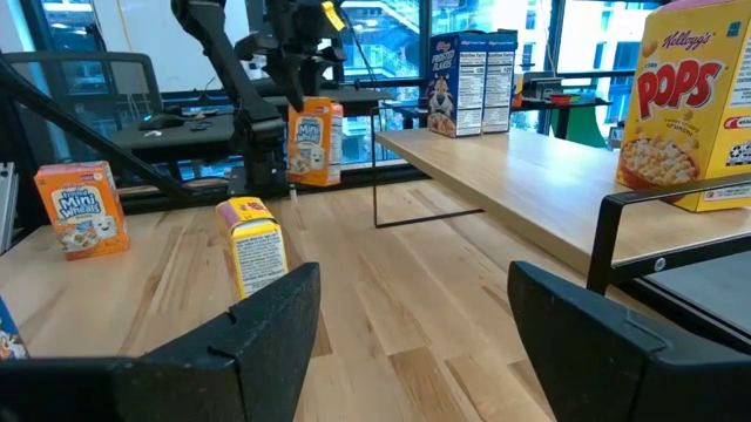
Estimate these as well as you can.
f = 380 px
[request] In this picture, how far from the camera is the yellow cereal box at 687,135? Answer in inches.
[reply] 9.3 in.
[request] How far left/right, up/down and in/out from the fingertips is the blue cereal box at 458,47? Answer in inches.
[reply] 3.0 in to the right; 3.1 in up; 15.2 in forward.
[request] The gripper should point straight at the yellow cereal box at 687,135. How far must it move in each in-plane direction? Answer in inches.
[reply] 7.1 in to the right; 0.7 in up.
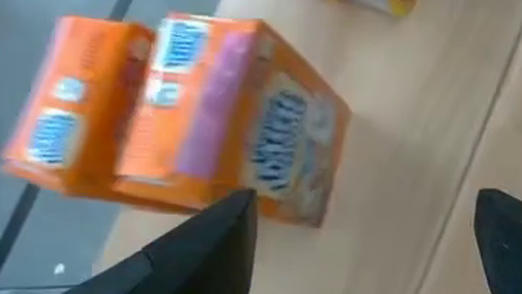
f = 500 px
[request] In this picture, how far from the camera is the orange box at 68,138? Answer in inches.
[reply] 7.5 in.
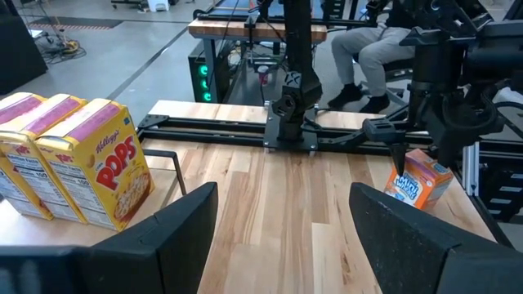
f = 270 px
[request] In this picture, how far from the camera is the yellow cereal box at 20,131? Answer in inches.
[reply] 8.9 in.
